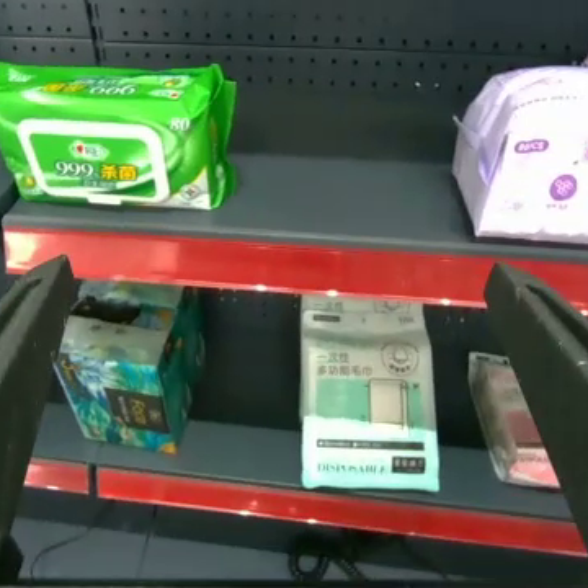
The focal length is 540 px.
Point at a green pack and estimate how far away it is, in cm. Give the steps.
Location: (100, 136)
Edges: (96, 203), (98, 67)
Span in pixels = √((98 - 96)² + (203 - 67)²) = 136 px
Actual span ≈ 10.7 cm
Depth = focal length × actual span / span in pixels = 540 × 10.7 / 136 = 42.5 cm
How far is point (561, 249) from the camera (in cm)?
41.0
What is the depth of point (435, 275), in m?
0.413
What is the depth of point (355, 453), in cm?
67.9
